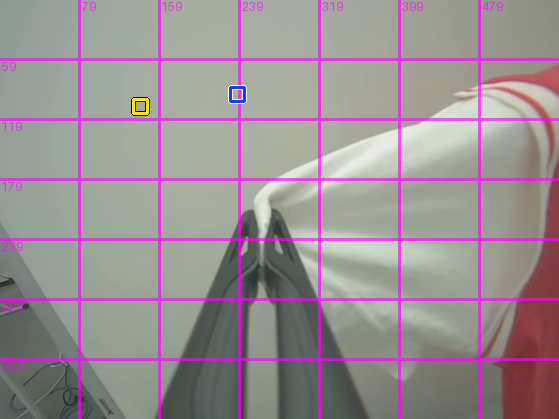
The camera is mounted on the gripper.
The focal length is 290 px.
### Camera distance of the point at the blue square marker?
25.2 centimetres.

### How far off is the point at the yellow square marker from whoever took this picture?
23.5 centimetres.

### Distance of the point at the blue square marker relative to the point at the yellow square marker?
8.6 centimetres.

